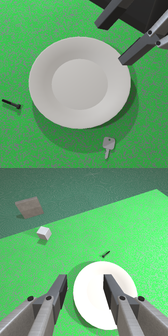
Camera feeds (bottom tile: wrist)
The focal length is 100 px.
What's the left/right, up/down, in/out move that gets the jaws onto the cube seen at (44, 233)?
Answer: left: 16.3 cm / up: 4.7 cm / forward: 28.4 cm
